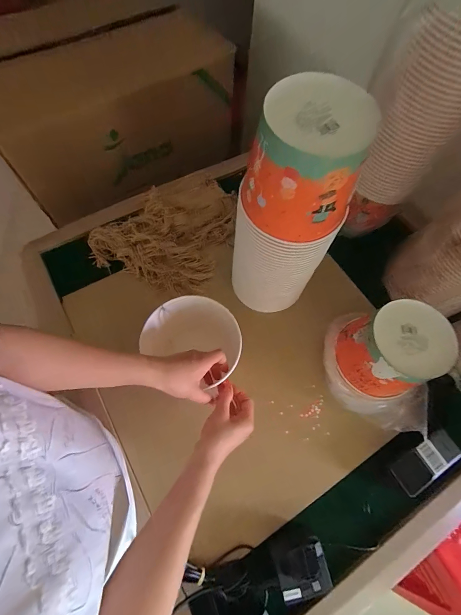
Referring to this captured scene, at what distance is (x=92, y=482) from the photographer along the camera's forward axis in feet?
1.040

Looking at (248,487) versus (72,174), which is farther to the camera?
(72,174)

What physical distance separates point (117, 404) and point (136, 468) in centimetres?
12.6

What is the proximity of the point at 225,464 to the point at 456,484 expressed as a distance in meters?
0.421

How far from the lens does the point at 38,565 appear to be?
0.717 ft

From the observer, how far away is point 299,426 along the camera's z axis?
1.821 feet

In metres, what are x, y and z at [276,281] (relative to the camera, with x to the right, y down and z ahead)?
(0.089, -0.050, 0.562)

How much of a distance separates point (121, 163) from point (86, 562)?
995 mm

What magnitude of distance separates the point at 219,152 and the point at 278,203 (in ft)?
2.666

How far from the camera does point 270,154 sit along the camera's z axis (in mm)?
313

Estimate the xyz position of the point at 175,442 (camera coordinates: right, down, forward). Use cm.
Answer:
(-11.1, 27.2, 58.3)

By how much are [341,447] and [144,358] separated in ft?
1.325

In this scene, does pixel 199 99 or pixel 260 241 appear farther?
pixel 199 99

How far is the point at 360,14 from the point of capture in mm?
1099

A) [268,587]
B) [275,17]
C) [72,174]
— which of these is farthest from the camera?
[275,17]

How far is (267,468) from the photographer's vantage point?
53.1 centimetres

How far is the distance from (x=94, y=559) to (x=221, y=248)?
1.895ft

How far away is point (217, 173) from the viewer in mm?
786

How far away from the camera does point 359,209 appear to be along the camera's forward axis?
0.649 meters

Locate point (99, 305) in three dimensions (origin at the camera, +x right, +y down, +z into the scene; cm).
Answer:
(-35.8, -0.6, 79.4)

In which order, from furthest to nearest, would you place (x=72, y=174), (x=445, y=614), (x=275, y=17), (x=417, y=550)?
(x=275, y=17)
(x=72, y=174)
(x=445, y=614)
(x=417, y=550)

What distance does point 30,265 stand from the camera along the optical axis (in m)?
0.687
